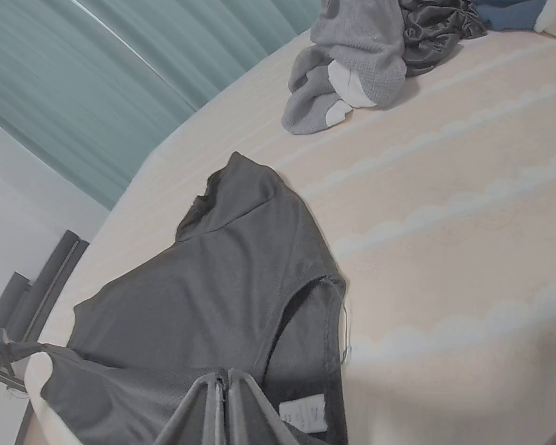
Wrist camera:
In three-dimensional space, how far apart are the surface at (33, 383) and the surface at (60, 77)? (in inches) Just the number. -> 77.7
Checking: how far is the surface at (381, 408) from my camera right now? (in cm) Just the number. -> 10.4
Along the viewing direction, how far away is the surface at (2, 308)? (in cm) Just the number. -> 110.5
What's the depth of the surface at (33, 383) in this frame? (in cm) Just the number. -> 38.2
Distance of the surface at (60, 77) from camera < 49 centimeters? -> Nope.
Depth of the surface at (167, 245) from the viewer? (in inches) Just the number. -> 14.3
